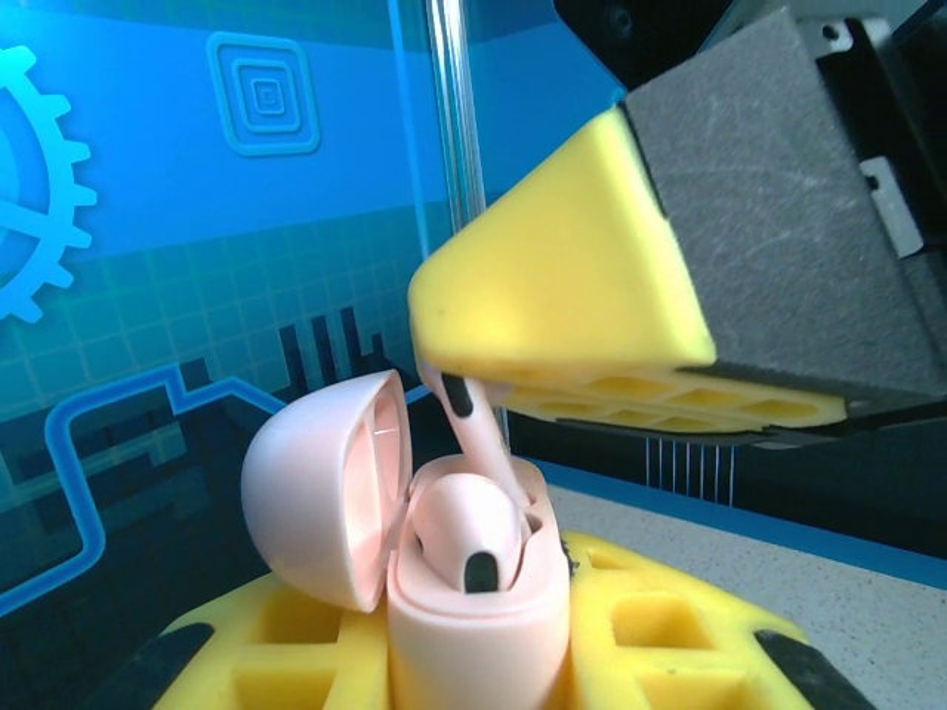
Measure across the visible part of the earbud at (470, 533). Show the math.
Real size ≈ 1.2 cm
Endpoints: (470, 474), (470, 592)
Size in the image = 592 - 474 = 118 px
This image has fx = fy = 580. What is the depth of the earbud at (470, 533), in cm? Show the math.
Depth = focal length · real size / size in the image = 580 · 1.2 / 118 = 5.9 cm
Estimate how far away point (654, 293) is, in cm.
6.6
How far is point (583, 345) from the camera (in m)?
0.070
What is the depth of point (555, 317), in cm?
7.2
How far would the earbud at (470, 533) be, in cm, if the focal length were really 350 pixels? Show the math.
Depth = focal length · real size / size in the image = 350 · 1.2 / 118 = 3.6 cm
